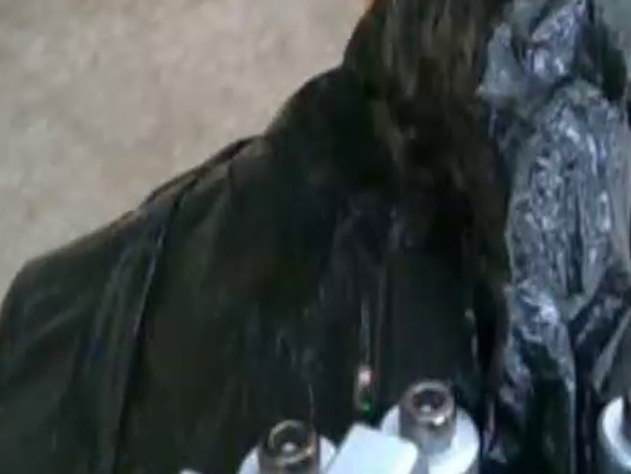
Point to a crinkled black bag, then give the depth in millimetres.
x=603, y=88, 113 millimeters
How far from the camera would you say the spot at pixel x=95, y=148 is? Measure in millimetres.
416
